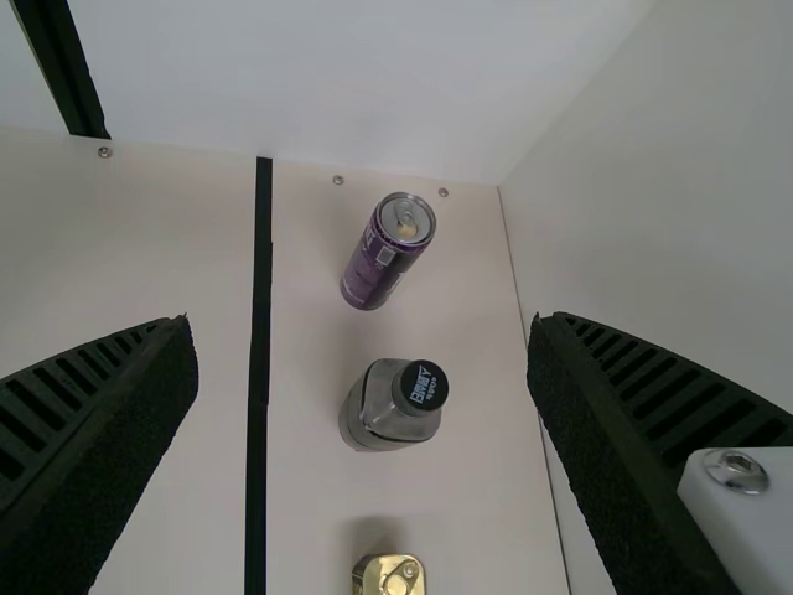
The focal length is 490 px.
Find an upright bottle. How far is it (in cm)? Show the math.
Pixel: (393, 407)
Endpoints: (394, 358), (394, 449)
Size in the image = 449 − 358 = 91 px
Physical size ≈ 7.4 cm
Depth = focal length × physical size ÷ size in the image = 490 × 7.4 ÷ 91 = 39.8 cm
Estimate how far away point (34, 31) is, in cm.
41.0
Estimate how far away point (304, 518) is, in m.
0.445
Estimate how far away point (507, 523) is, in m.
0.504
